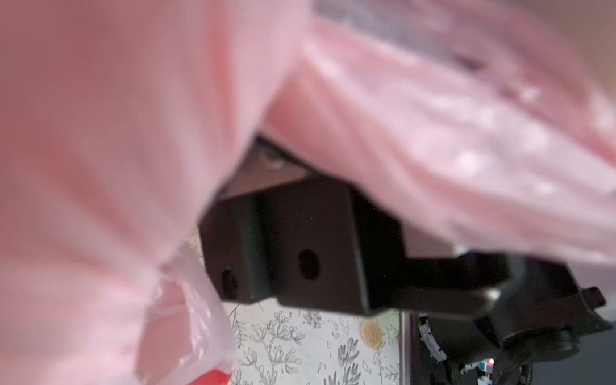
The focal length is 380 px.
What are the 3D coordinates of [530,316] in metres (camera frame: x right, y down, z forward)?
(0.165, 0.092, 0.338)

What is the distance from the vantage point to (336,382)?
35.3cm

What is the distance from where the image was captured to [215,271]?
0.315ft

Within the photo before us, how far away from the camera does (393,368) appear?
39.3cm

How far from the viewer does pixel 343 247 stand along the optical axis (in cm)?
7.9

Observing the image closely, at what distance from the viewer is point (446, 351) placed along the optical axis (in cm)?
41.4

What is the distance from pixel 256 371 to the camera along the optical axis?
0.319 metres

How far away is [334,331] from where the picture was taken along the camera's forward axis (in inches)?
15.03

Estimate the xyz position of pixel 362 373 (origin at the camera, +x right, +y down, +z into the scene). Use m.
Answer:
(0.048, 0.162, 0.372)

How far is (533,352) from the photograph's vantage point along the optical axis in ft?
1.122

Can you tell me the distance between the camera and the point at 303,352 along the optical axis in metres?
0.352

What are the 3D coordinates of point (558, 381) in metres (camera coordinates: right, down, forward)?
(0.271, 0.201, 0.494)
